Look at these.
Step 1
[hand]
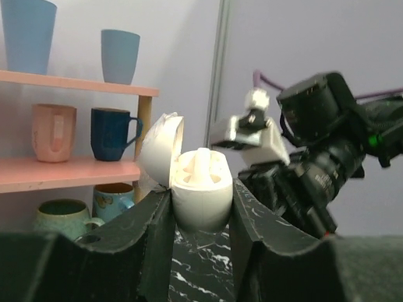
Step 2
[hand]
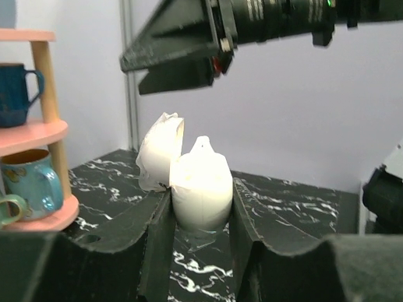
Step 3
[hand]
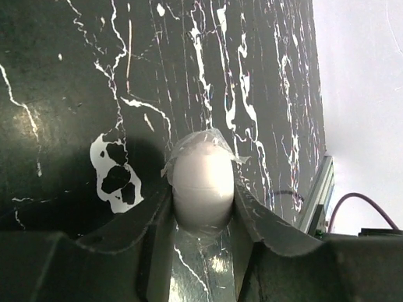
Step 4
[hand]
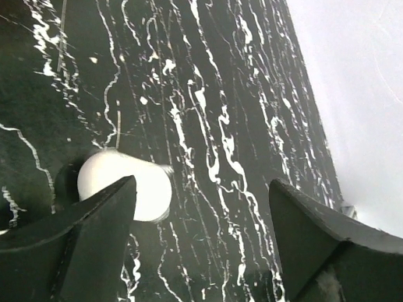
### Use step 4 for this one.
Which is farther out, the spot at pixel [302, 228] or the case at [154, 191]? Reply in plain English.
Farther: the case at [154, 191]

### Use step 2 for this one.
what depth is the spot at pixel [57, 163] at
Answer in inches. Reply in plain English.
Looks like 23.7 inches.

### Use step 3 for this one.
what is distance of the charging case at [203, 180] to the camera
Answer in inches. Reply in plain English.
Close to 4.4 inches.

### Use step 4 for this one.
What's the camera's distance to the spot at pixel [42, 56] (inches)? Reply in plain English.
It's about 7.2 inches away.

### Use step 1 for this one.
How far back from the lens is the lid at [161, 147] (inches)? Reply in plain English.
It's about 4.7 inches away.

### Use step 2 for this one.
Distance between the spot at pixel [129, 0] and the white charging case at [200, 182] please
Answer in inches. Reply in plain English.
I get 38.2 inches.

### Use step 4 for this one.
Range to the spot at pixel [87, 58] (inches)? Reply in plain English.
That's 8.2 inches.

